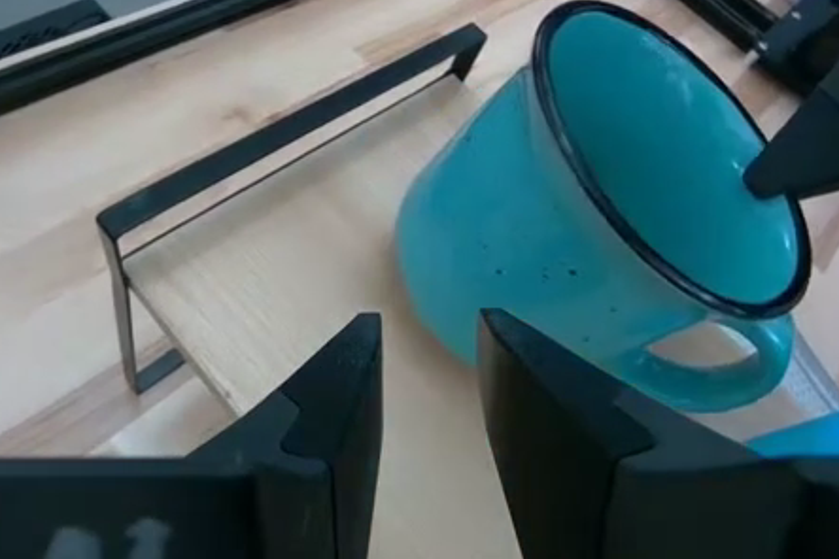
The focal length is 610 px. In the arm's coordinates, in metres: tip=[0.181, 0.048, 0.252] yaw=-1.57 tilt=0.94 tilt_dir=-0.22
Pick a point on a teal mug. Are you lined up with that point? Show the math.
Teal mug: at (584, 223)
Where the gripper would land if it went straight down: (246, 519)
Offset right in the picture ≈ 0.056 m
Offset up in the picture ≈ 0.048 m
Picture right, in the arm's axes = (cos(yaw), sin(yaw)) = (cos(-1.57), sin(-1.57)) = (0.001, -1.000)
Picture up, in the arm's axes = (-sin(yaw), cos(yaw)) = (1.000, 0.001)
Move = offset right × picture right + offset up × picture up = 0.056 × (0.001, -1.000) + 0.048 × (1.000, 0.001) = (0.048, -0.056) m
New position = tip + move = (0.181, 0.048) + (0.048, -0.056) = (0.229, -0.008) m
Distance to move = √(0.048² + (-0.056)²) = 0.074 m
Lined up (within 0.02 m)? 0.074 ≥ 0.02, so no
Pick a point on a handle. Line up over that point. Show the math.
Handle: at (698, 388)
Where the gripper would land if it went straight down: (246, 519)
Offset right in the picture ≈ 0.127 m
Offset up in the picture ≈ 0.024 m
Picture right, in the arm's axes = (cos(yaw), sin(yaw)) = (cos(-1.57), sin(-1.57)) = (0.001, -1.000)
Picture up, in the arm's axes = (-sin(yaw), cos(yaw)) = (1.000, 0.001)
Move = offset right × picture right + offset up × picture up = 0.127 × (0.001, -1.000) + 0.024 × (1.000, 0.001) = (0.024, -0.127) m
New position = tip + move = (0.181, 0.048) + (0.024, -0.127) = (0.205, -0.079) m
Distance to move = √(0.024² + (-0.127)²) = 0.129 m
Lined up before the move (within 0.02 m)? 0.129 ≥ 0.02, so no
